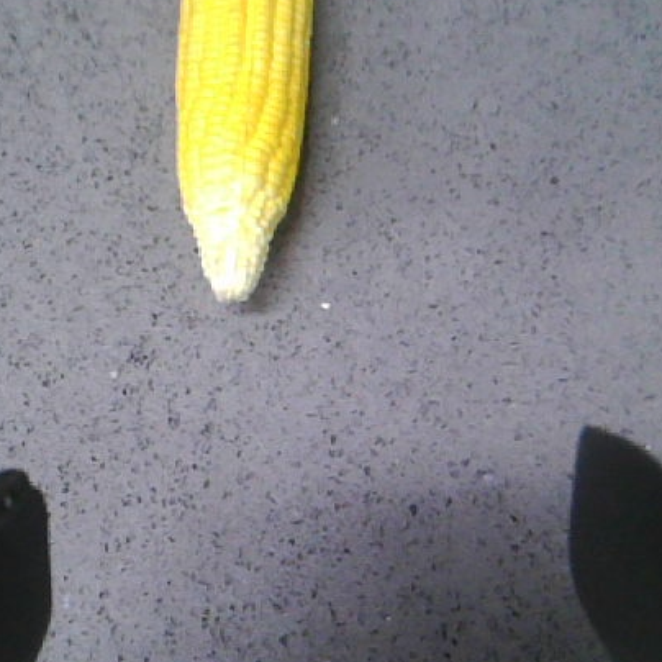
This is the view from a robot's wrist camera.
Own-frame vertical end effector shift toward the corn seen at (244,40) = up
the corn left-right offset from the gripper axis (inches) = left 1
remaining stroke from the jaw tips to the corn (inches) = 8
